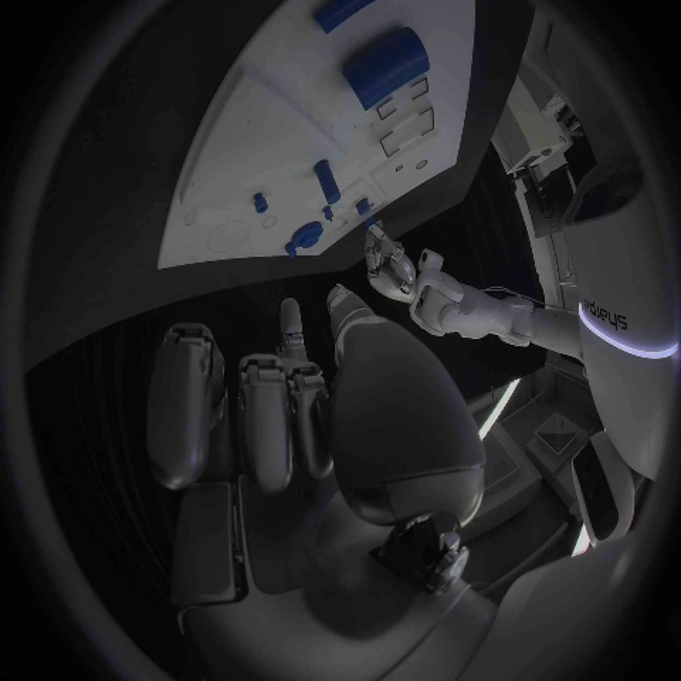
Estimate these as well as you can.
**Tell me by how much point (443, 151) is farther from the camera than point (196, 192). No need to be exact.**
Looks like 4 in.

**Tell me by how much point (407, 203) is farther from the camera than point (212, 267). No need to be exact.**
Looks like 6 in.

**Tell me by how much point (485, 185) is farther from the camera than point (385, 158). No need to be exact.**
Looks like 28 in.

